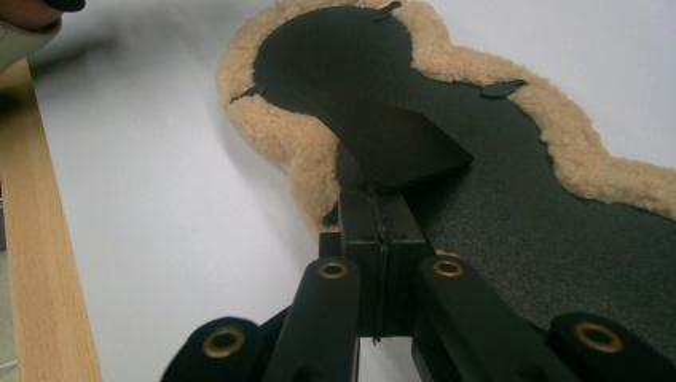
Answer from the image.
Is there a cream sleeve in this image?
yes
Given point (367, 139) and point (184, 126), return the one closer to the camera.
point (367, 139)
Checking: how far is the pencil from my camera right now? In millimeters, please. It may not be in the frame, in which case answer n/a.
n/a
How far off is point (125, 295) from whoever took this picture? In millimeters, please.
167 mm
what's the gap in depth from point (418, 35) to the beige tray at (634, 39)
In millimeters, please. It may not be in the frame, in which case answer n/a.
n/a
